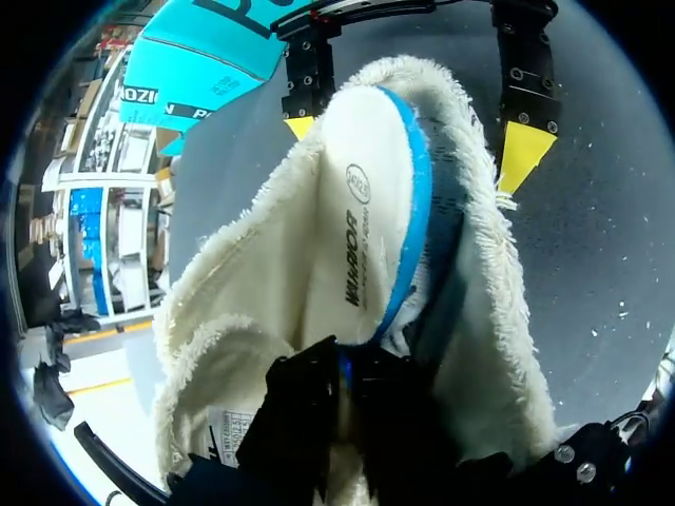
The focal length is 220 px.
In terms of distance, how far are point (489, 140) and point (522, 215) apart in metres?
0.041

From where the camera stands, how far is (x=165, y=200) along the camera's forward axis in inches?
49.02

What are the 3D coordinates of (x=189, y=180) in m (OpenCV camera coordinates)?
(-0.239, -0.121, 0.269)

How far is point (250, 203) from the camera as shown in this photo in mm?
178

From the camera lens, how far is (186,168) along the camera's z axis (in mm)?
281

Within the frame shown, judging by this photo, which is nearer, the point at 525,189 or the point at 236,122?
the point at 525,189

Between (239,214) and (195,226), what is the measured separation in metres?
0.122

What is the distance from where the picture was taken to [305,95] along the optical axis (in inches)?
3.29

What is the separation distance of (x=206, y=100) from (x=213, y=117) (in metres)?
0.042

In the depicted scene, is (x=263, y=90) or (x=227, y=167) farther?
(x=227, y=167)

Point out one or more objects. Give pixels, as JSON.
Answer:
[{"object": "insole", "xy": [364, 210]}]

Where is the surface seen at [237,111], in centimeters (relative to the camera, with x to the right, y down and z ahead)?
(-12.1, -16.9, 19.2)

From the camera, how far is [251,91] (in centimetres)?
17.9

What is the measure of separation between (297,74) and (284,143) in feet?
0.251

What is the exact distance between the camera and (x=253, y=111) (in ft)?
0.576

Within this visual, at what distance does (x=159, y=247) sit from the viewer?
1.647 meters

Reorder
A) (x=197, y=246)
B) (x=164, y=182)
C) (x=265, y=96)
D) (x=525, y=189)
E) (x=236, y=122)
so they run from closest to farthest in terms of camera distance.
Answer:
(x=525, y=189)
(x=265, y=96)
(x=236, y=122)
(x=197, y=246)
(x=164, y=182)

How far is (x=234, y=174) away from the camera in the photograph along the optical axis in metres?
0.192
